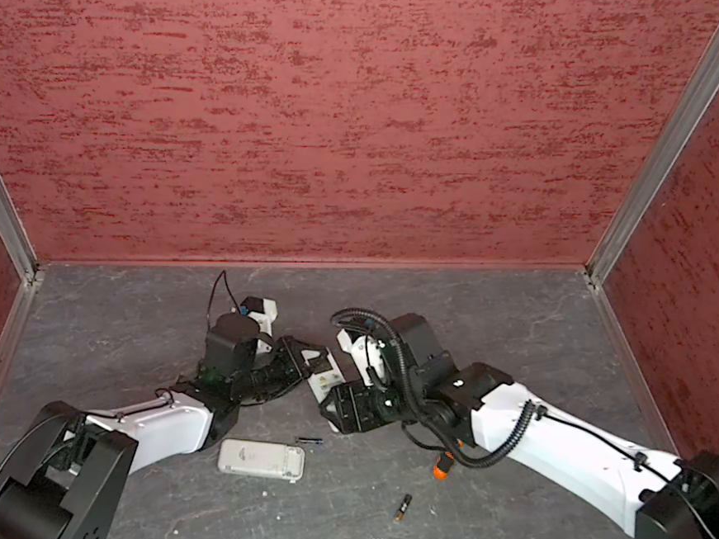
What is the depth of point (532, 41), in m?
0.909
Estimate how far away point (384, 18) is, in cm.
88.0
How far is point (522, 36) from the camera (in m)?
0.906
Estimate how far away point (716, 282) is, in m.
0.948
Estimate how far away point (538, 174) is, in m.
1.108
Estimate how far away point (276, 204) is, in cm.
115.0
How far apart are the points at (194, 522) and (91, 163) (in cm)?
65.3
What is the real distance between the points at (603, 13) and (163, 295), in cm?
87.5
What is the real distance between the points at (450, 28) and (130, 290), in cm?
73.8
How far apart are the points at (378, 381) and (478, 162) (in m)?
0.520
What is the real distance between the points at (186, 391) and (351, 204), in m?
0.580
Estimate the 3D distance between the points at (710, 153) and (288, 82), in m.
0.689
